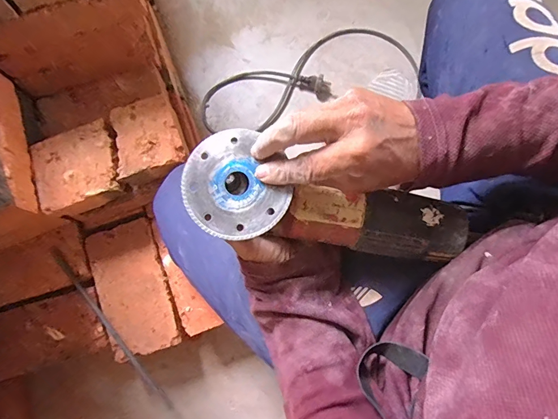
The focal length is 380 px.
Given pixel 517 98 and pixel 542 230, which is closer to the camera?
pixel 517 98

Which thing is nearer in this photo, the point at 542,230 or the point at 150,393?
the point at 542,230

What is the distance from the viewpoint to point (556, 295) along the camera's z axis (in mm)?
232

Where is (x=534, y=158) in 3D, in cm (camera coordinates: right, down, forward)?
(20.0, -4.0, 30.2)

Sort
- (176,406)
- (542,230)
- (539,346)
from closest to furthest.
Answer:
(539,346) → (542,230) → (176,406)

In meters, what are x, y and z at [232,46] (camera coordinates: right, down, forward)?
(-0.090, -0.314, 0.740)

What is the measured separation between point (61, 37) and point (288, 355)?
0.453m

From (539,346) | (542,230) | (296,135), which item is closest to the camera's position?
(539,346)

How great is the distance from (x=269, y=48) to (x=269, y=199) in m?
0.527

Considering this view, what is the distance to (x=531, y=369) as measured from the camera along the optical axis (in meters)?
0.208

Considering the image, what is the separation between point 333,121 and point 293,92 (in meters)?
0.492

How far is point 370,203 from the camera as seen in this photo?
1.146ft

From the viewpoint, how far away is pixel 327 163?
274mm

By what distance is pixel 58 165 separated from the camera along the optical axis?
511 mm

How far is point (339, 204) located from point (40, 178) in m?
0.406

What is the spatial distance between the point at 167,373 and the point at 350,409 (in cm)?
41.6

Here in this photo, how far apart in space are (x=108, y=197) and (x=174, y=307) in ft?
0.614

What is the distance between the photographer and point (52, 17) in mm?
438

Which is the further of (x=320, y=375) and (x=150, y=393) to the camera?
(x=150, y=393)

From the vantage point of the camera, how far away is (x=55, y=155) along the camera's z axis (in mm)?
512

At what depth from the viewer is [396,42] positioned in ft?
2.399

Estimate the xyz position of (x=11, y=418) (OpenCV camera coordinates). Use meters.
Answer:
(-0.423, 0.329, 0.608)

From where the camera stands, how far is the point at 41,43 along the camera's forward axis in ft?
1.543
